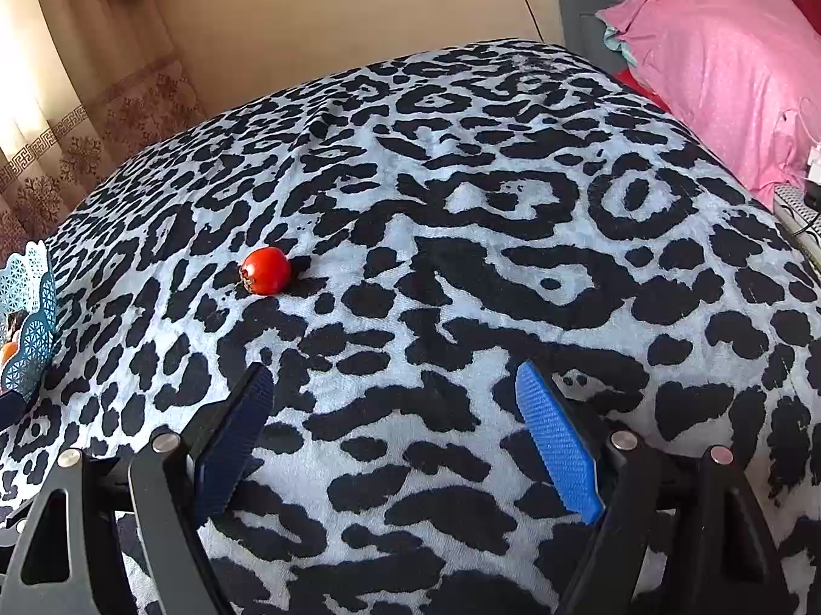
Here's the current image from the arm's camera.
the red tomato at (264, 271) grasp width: 28 millimetres
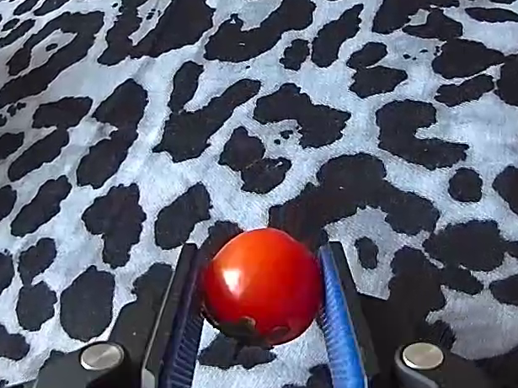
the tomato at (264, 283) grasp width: 27 millimetres
